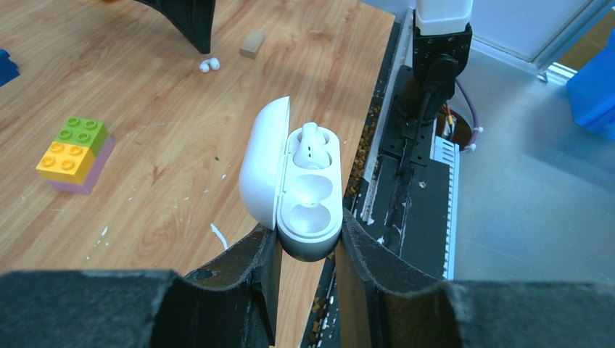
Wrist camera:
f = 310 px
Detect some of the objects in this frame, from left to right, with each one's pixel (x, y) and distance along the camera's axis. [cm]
- colorful toy block: [65, 162]; 28.1 cm
- colorful toy block: [87, 186]; 30.4 cm
- colorful toy block: [92, 134]; 30.3 cm
- small wooden block: [251, 46]; 46.1 cm
- white earplug: [311, 154]; 12.8 cm

